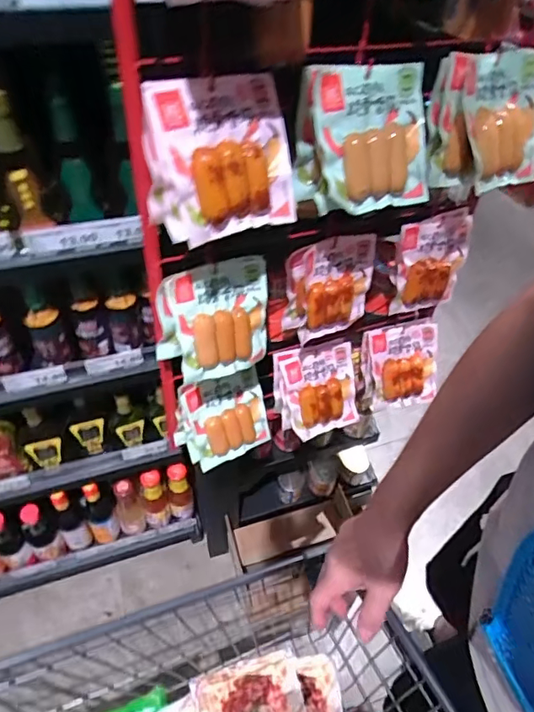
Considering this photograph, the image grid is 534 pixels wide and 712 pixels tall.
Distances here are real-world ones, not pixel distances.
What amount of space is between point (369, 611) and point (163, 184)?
46.7 centimetres

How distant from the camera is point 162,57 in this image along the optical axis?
446 mm

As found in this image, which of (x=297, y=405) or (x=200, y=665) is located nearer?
(x=297, y=405)

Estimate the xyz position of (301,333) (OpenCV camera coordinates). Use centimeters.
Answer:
(5.0, -3.2, 71.8)

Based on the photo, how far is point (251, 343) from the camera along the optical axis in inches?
26.74

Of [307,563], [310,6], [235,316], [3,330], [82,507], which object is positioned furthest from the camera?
[82,507]

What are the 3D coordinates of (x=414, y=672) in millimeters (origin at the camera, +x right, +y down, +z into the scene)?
(163, 349, 557)

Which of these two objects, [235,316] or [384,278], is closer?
[235,316]

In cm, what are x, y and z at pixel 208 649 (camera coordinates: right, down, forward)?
(-14.1, 70.9, 121.9)

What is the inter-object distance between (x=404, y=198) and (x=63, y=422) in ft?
2.516

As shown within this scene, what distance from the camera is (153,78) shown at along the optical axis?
0.445 meters

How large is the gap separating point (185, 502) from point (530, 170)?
983 millimetres

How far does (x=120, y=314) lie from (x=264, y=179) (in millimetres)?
392

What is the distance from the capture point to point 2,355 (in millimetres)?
777

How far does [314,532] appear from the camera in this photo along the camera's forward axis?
1253mm

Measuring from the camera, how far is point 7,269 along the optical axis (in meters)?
0.657

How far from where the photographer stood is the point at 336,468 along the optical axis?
131.5 centimetres

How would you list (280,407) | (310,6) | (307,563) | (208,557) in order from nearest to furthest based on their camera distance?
1. (310,6)
2. (307,563)
3. (280,407)
4. (208,557)

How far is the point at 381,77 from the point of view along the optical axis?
526mm

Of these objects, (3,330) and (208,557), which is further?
(208,557)

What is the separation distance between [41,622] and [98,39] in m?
1.244

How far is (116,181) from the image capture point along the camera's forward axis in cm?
64.5

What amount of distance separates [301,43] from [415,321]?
524 mm
